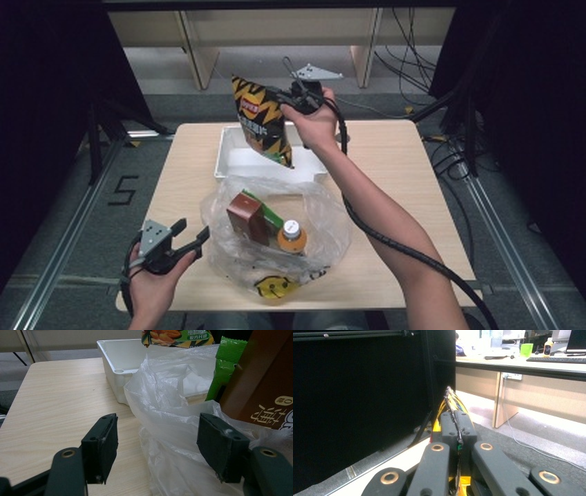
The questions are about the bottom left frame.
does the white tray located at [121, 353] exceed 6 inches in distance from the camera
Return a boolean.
True
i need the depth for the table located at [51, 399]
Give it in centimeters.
30.8 centimeters.
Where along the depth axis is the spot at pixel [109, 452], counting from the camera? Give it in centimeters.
8.1 centimeters.
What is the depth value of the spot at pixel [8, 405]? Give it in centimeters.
120.0 centimeters.
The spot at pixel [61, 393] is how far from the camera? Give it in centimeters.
32.8 centimeters.
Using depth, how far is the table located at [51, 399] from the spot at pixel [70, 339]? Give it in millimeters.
1322 millimeters.
